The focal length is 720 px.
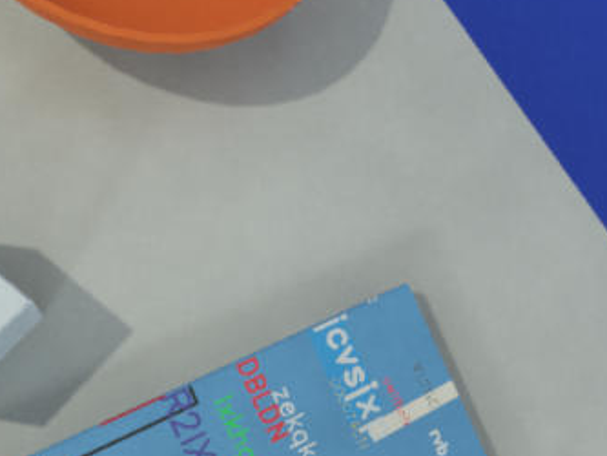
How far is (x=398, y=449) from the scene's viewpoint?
262mm

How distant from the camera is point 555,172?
1.084 feet

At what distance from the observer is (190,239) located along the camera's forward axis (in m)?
0.28

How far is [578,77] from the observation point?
2.238 feet

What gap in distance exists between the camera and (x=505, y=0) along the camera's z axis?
70.5cm

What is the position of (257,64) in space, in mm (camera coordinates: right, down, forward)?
(-18, -66, 303)

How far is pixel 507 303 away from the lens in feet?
1.01

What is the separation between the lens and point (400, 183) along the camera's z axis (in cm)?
30.7

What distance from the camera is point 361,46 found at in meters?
0.32

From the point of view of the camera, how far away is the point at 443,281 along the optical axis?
0.990 feet
